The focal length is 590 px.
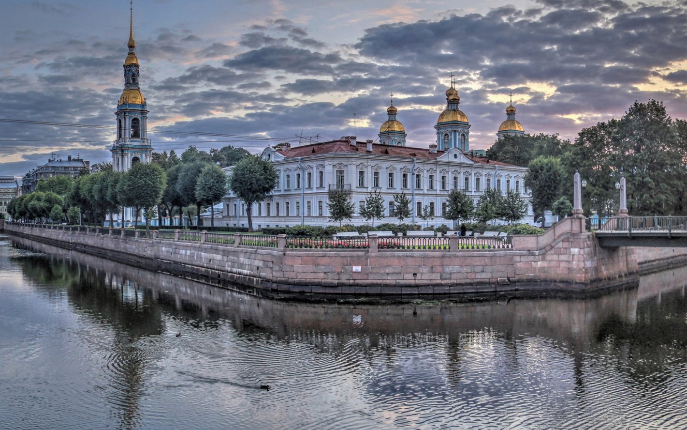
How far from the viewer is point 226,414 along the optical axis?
45.6 ft

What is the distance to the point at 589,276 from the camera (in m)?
30.4

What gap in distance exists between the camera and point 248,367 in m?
17.6

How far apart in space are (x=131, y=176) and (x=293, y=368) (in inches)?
1884

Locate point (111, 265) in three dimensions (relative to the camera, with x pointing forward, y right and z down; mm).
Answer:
(49401, -19440, 4232)

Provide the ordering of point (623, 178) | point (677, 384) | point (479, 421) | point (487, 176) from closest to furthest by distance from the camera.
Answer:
point (479, 421)
point (677, 384)
point (623, 178)
point (487, 176)

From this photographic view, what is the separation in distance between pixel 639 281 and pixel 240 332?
26.0m

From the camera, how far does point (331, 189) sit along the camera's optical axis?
54.2m

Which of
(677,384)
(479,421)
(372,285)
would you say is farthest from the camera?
(372,285)

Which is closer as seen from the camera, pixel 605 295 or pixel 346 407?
pixel 346 407

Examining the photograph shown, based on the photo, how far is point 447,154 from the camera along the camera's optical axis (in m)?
62.6

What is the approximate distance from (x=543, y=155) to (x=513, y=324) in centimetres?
5866

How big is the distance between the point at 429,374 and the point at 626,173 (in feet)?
131

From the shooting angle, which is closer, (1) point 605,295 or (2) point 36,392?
(2) point 36,392

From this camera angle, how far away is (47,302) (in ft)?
98.4

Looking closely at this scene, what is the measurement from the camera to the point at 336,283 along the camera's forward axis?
29.5 meters

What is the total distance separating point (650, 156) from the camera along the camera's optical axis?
48060 mm

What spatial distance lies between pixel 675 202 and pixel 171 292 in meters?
42.8

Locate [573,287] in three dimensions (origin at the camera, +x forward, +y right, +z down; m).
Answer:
(29.79, 11.66, 3.67)

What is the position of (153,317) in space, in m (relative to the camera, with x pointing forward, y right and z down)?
(25.82, -8.30, 4.48)

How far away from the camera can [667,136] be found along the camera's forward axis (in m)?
48.5

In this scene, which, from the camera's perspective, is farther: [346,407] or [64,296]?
[64,296]

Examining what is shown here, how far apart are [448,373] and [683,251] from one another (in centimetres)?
3601
